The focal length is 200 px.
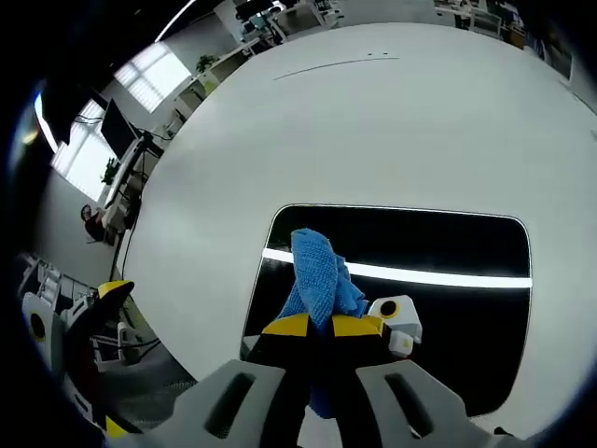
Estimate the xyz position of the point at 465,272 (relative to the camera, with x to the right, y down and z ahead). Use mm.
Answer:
(111, 32, 103)

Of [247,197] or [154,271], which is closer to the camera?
[247,197]

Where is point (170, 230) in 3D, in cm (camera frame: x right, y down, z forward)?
(-23.8, 0.5, 27.6)

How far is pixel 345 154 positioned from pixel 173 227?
11.29 inches

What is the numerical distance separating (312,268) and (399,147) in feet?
0.49

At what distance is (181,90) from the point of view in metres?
3.11

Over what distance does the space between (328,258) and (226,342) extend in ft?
0.45

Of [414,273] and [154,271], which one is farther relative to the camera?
[154,271]

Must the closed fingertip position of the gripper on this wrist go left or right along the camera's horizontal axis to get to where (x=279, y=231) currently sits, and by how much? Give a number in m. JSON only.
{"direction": "left", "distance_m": 0.038}

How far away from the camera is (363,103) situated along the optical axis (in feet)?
0.73

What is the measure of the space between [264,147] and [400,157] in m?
0.18

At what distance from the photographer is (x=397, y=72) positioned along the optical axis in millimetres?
233

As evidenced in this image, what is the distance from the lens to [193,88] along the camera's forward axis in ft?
10.71

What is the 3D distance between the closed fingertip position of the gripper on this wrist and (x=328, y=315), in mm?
30

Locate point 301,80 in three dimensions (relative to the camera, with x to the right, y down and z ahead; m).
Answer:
(-0.015, -0.305, 0.325)

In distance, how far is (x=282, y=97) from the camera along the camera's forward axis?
0.31m

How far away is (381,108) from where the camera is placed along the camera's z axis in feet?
0.67

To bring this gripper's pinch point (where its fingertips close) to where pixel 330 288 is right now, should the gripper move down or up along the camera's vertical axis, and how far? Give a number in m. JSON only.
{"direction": "up", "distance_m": 0.020}

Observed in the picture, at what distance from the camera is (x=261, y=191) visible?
0.22 metres

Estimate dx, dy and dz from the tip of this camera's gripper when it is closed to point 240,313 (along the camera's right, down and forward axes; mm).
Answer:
(-76, 26, 36)

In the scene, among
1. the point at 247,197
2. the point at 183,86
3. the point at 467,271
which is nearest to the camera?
the point at 467,271

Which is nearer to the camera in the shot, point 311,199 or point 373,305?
point 373,305

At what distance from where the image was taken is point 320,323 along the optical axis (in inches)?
3.71

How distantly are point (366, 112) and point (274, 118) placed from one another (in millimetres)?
152

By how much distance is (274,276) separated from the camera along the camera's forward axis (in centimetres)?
16.1

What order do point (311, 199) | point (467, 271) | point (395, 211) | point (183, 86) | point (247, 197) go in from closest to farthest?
point (467, 271) → point (395, 211) → point (311, 199) → point (247, 197) → point (183, 86)

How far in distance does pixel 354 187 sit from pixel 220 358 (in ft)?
0.71
